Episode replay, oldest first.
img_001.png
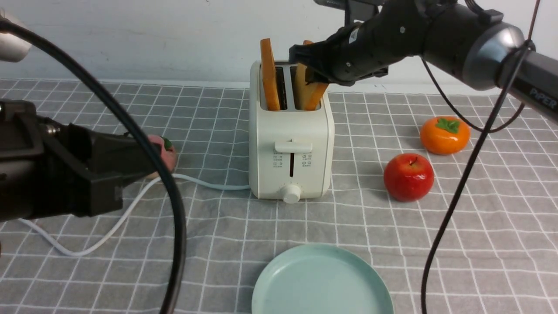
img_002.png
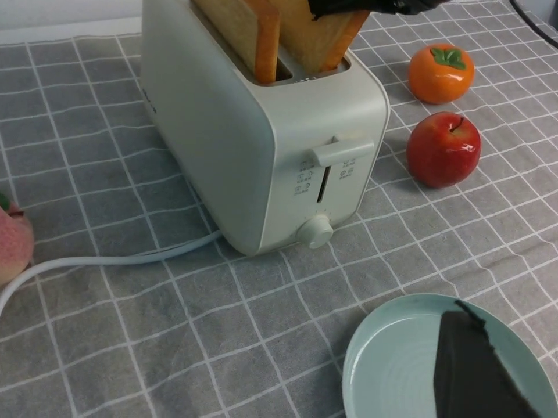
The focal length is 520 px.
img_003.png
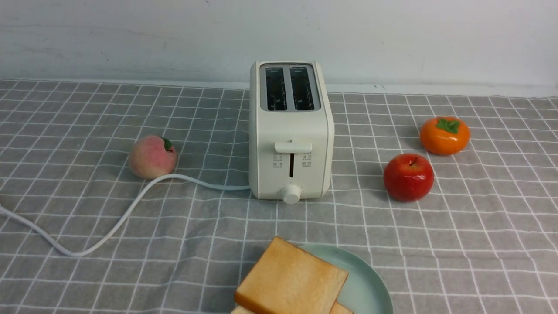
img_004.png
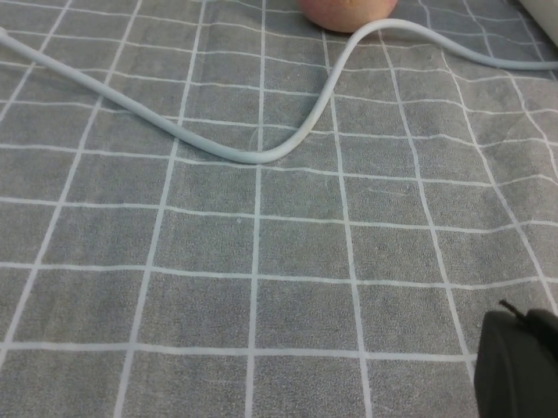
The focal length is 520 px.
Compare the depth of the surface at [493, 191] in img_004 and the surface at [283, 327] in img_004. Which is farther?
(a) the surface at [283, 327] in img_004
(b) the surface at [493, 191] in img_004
(b)
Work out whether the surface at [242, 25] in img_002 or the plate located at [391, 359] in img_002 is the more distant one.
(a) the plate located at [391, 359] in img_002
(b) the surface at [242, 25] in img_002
(a)
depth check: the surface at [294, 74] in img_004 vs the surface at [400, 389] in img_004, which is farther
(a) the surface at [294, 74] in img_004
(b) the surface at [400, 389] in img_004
(a)
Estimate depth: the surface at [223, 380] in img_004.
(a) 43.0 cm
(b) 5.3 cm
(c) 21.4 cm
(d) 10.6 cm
(c)
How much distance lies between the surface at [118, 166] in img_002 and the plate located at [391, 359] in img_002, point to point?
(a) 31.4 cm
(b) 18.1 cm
(a)
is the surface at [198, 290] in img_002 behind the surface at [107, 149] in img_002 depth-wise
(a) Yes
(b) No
(b)
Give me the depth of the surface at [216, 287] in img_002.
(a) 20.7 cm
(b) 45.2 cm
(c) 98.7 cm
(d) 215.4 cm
(b)
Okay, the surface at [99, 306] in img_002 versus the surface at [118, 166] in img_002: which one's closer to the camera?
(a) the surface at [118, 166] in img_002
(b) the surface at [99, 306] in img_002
(b)
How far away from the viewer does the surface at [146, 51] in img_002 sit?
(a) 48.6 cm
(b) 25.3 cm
(a)
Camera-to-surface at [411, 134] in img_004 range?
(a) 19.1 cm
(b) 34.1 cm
(b)
